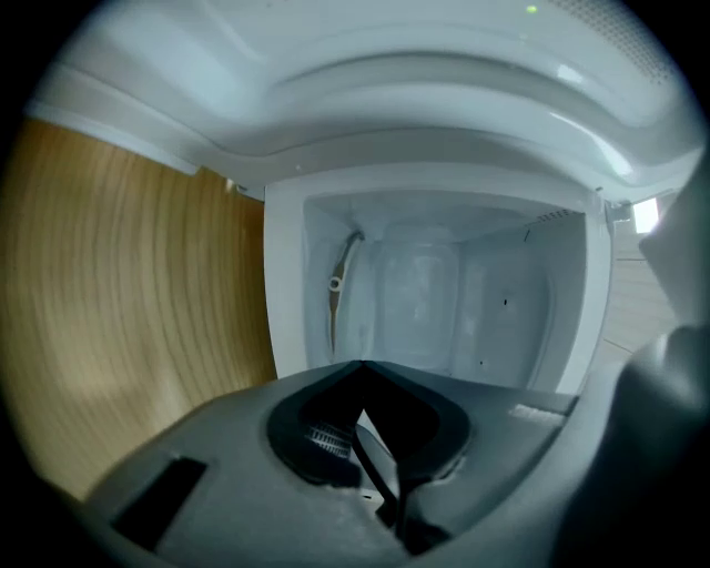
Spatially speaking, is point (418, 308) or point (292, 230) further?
point (418, 308)

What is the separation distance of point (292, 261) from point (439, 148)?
9.0 centimetres

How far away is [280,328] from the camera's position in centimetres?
9.9

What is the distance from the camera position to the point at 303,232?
8.9cm

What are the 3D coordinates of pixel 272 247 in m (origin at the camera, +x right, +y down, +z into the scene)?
(-0.049, -0.021, 0.091)

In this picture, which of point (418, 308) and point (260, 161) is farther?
point (418, 308)

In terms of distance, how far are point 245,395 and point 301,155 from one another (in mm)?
108

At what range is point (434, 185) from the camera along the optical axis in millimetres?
74

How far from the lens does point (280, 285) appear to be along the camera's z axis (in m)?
0.094

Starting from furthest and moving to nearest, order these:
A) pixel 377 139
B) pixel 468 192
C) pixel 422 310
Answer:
pixel 422 310 → pixel 468 192 → pixel 377 139

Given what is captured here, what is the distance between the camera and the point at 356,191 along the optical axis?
0.266ft

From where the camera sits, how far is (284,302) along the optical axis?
9.6 cm

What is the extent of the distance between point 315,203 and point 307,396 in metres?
0.101

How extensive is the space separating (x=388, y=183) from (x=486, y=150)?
0.047 meters

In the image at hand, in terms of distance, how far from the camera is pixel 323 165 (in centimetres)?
6.7

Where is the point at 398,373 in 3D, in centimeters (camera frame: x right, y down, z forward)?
(2.4, 5.0, 8.5)

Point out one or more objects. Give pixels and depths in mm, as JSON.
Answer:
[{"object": "plate", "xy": [416, 294], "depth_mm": 320}]

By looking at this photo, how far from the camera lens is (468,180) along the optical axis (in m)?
0.067
